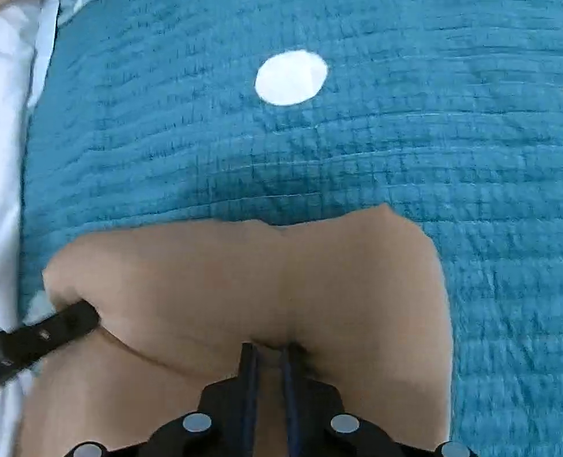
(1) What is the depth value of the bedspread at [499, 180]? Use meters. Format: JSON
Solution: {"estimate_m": 0.143}
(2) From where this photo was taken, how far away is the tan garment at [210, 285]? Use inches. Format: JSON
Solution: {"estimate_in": 5.0}
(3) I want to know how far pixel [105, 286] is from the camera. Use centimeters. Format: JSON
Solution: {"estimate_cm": 14.0}
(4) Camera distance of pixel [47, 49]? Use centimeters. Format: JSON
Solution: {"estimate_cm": 31.8}
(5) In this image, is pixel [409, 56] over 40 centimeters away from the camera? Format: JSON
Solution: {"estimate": false}
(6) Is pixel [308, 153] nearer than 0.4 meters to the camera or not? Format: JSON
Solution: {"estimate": true}
